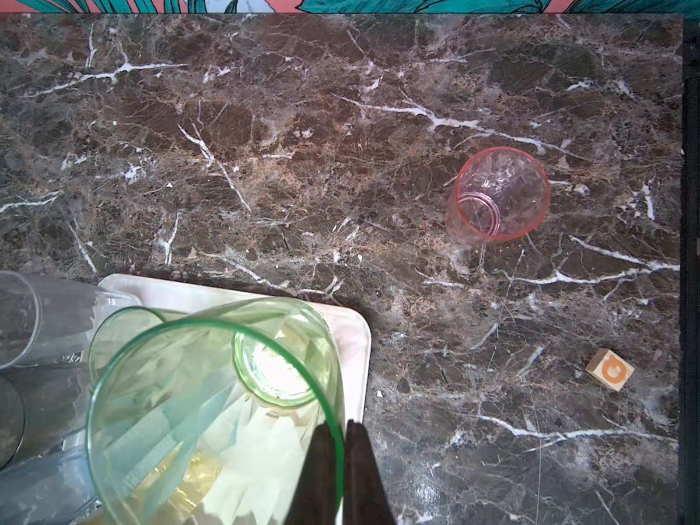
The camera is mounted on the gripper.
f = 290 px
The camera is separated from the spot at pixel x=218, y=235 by 394 millimetres.
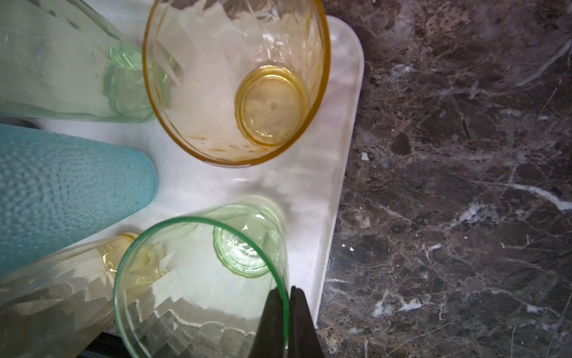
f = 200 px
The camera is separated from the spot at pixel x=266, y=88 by 171 millimetres.
